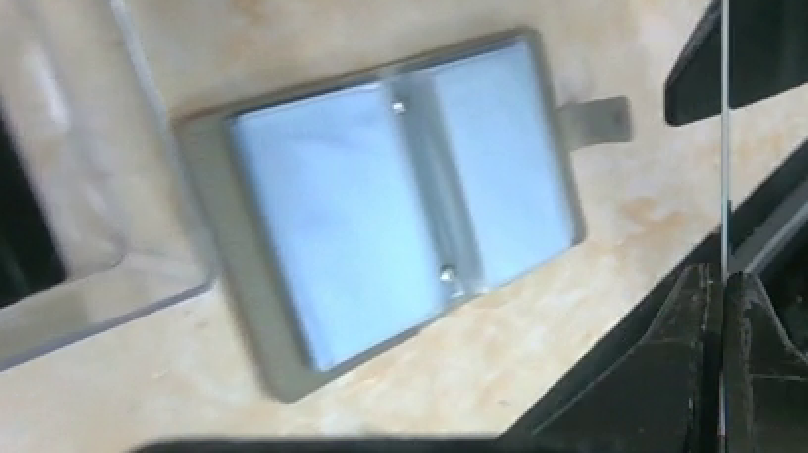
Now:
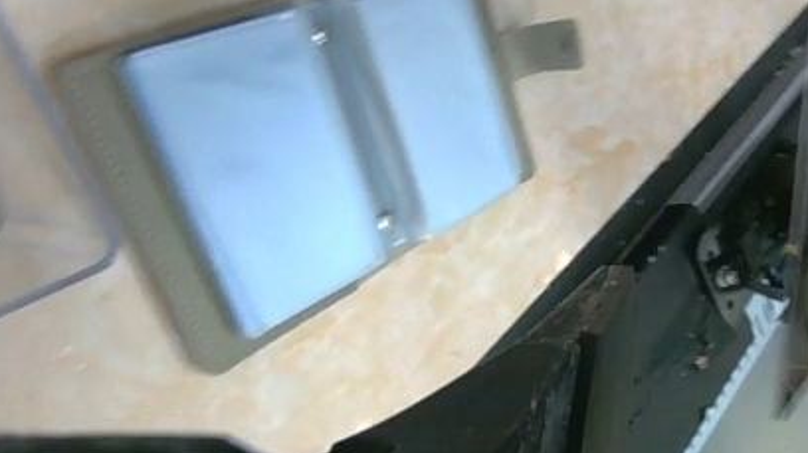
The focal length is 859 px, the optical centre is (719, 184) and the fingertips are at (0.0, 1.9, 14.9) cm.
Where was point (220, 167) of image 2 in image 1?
[307, 215]
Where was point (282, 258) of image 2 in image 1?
[354, 300]
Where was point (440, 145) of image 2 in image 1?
[499, 206]
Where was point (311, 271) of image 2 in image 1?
[378, 315]
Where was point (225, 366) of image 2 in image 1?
[296, 396]
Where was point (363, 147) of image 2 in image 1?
[430, 205]
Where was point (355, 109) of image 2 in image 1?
[425, 171]
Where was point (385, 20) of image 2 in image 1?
[457, 92]
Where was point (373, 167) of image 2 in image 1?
[438, 223]
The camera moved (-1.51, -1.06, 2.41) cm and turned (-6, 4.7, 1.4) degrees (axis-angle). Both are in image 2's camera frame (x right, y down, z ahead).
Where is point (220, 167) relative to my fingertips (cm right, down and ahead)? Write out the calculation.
Same point in image 1: (307, 215)
Lens distortion: small
Without the rotation = (307, 215) rotated by (6, -4.7, -1.4) degrees = (216, 136)
Disparity in y = 136 - 167 = -31 px
Pixels from centre = 136 - 184 = -48 px
Depth = (focal length · move down - pixels from centre · move ahead) / disparity = (859 · (-1.06) - (-48) · 2.41) / (-31) = (-910.54 - (-115.68)) / (-31) = -794.86 / (-31) = 25.6 cm
Right of the camera = (x - centre x) · depth / focal length = (220 - 719) · 25.6 / 859 = -14.9 cm
Down from the camera = (y - centre y) · depth / focal length = (167 - 184) · 25.6 / 859 = -0.5 cm
Offset = (right, down, depth) - fingertips = (-14.9, -0.5, 25.6) - (0.0, 1.9, 14.9) = (-14.9, -2.4, 10.7) cm
Between the fingers? no
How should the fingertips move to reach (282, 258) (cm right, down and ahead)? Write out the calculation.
Same point in image 1: (354, 300)
Lens distortion: small
Without the rotation = (354, 300) rotated by (6, -4.7, -1.4) degrees = (273, 222)
Disparity in y = 222 - 258 = -36 px
Pixels from centre = 222 - 184 = 38 px
Depth = (focal length · move down - pixels from centre · move ahead) / disparity = (859 · (-1.06) - 38 · 2.41) / (-36) = (-910.54 - 91.58) / (-36) = -1002.12 / (-36) = 27.8 cm
Right of the camera ≈ -14.3 cm
Down from the camera ≈ 2.4 cm
Offset = (right, down, depth) - fingertips = (-14.3, 2.4, 27.8) - (0.0, 1.9, 14.9) = (-14.3, 0.5, 12.9) cm
Between the fingers? no
